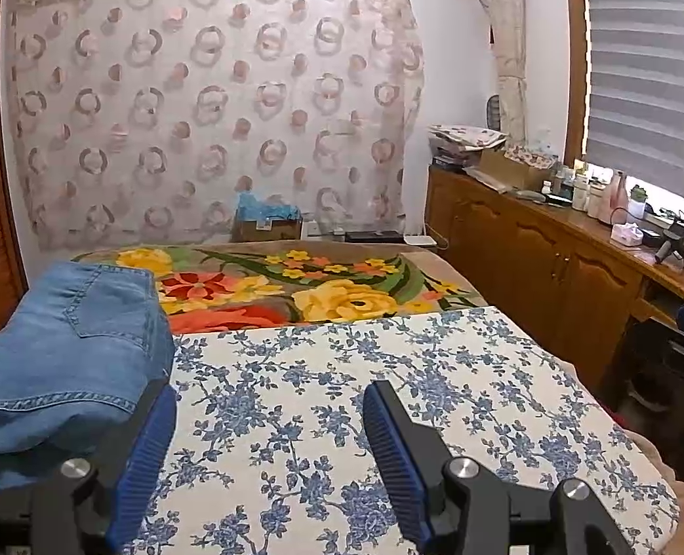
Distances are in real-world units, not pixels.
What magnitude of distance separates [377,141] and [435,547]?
2301 millimetres

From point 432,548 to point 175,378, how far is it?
0.424 meters

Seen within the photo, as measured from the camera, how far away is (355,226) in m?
2.377

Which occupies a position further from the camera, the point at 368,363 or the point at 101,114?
the point at 101,114

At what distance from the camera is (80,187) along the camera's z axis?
177.9cm

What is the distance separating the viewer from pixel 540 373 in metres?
0.508

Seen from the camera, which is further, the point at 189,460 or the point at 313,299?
the point at 313,299

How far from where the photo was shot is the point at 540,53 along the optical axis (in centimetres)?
183.2

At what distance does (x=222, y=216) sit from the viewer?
2.137 meters

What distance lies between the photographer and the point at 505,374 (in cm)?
50.2

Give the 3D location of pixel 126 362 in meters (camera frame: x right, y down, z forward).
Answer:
(-0.186, 0.075, 0.310)

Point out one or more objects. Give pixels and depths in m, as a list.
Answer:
- blue-flowered board (340, 440): 0.377 m

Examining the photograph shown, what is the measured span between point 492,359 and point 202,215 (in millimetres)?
1897

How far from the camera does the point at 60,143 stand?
164.0 cm

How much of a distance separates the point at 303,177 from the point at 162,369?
192.2 centimetres

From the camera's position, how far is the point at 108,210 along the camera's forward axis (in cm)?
188.8

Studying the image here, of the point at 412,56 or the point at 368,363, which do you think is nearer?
the point at 368,363

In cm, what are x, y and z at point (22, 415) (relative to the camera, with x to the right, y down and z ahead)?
(-22.2, 10.0, 20.6)
